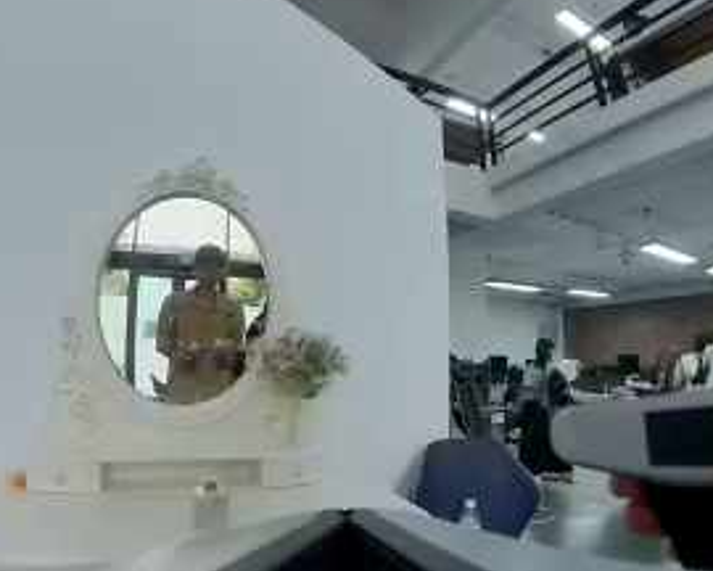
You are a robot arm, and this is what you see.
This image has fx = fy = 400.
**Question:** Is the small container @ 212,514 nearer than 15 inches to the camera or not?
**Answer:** No.

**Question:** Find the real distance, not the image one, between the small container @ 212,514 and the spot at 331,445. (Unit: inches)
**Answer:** Straight line: 20.3 inches.

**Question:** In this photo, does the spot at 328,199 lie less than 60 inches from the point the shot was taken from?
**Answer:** Yes.

